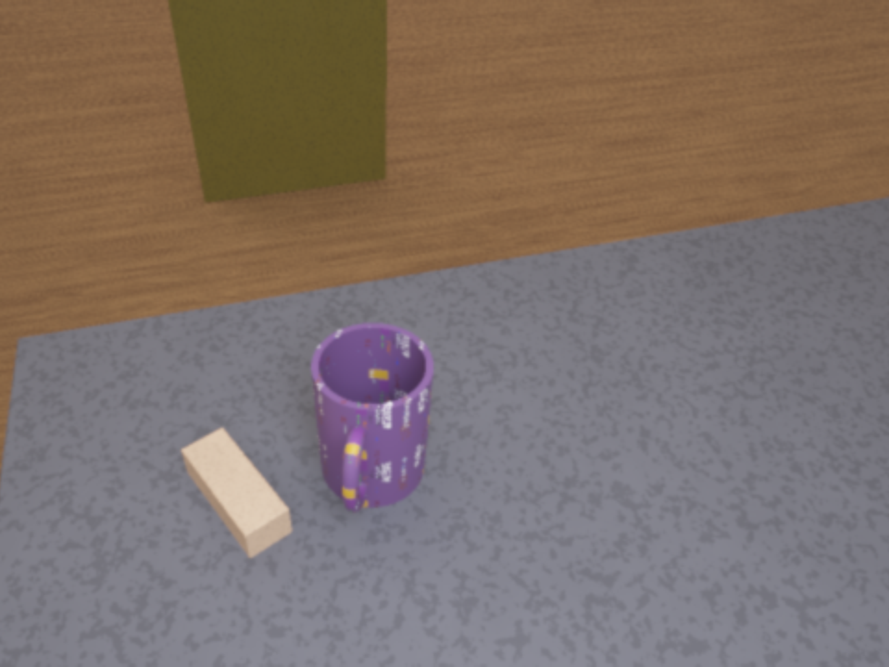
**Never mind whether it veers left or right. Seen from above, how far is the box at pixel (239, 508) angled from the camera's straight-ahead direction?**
45°

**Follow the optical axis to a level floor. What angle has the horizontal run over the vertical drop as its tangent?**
47°

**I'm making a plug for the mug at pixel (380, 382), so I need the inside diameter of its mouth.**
6 centimeters

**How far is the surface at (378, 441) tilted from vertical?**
1°

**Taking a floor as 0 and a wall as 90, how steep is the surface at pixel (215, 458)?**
0°

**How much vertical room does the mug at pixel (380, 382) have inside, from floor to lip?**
9 centimeters

